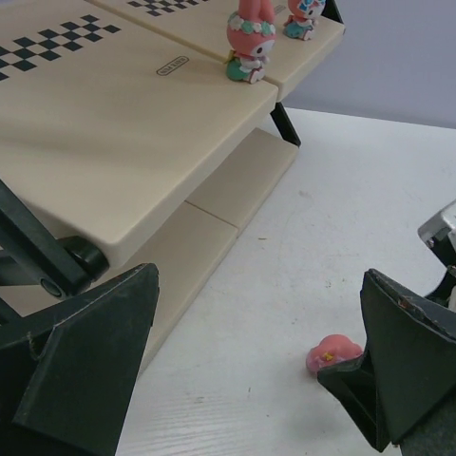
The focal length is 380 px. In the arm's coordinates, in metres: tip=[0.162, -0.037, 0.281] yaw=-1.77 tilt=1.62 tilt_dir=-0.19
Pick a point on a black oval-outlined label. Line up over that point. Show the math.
Black oval-outlined label: pixel (170, 66)
Going straight down, the gripper lands at: (191, 440)
Error right in the image ≈ -0.078 m
Error up in the image ≈ 0.236 m
Image right, in the arm's axes = (cos(yaw), sin(yaw)) = (cos(-1.77), sin(-1.77)) = (-0.198, -0.980)
Image up, in the arm's axes = (-sin(yaw), cos(yaw)) = (0.980, -0.198)
Move = error right × image right + error up × image up = -0.078 × (-0.198, -0.980) + 0.236 × (0.980, -0.198) = (0.247, 0.030) m
Target = tip + move = (0.162, -0.037) + (0.247, 0.030) = (0.409, -0.007) m
Length of the move = √(0.247² + 0.030²) = 0.249 m
Already lined up (within 0.02 m)? 0.249 ≥ 0.02, so no
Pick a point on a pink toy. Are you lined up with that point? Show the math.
Pink toy: pixel (336, 349)
Going straight down, the gripper lands at: (191, 440)
Error right in the image ≈ 0.131 m
Error up in the image ≈ 0.083 m
Image right, in the arm's axes = (cos(yaw), sin(yaw)) = (cos(-1.77), sin(-1.77)) = (-0.198, -0.980)
Image up, in the arm's axes = (-sin(yaw), cos(yaw)) = (0.980, -0.198)
Move = error right × image right + error up × image up = 0.131 × (-0.198, -0.980) + 0.083 × (0.980, -0.198) = (0.055, -0.145) m
Target = tip + move = (0.162, -0.037) + (0.055, -0.145) = (0.217, -0.182) m
Length of the move = √(0.055² + (-0.145)²) = 0.155 m
Lined up (within 0.02 m)? 0.155 ≥ 0.02, so no
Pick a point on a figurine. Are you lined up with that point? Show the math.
Figurine: pixel (250, 30)
Going straight down, the gripper lands at: (191, 440)
Error right in the image ≈ -0.017 m (as if seen from straight overhead; perspective puts the point's pixel right of the landing spot)
Error up in the image ≈ 0.227 m
Image right, in the arm's axes = (cos(yaw), sin(yaw)) = (cos(-1.77), sin(-1.77)) = (-0.198, -0.980)
Image up, in the arm's axes = (-sin(yaw), cos(yaw)) = (0.980, -0.198)
Move = error right × image right + error up × image up = -0.017 × (-0.198, -0.980) + 0.227 × (0.980, -0.198) = (0.226, -0.028) m
Target = tip + move = (0.162, -0.037) + (0.226, -0.028) = (0.388, -0.065) m
Length of the move = √(0.226² + (-0.028)²) = 0.228 m
Lined up (within 0.02 m)? 0.228 ≥ 0.02, so no
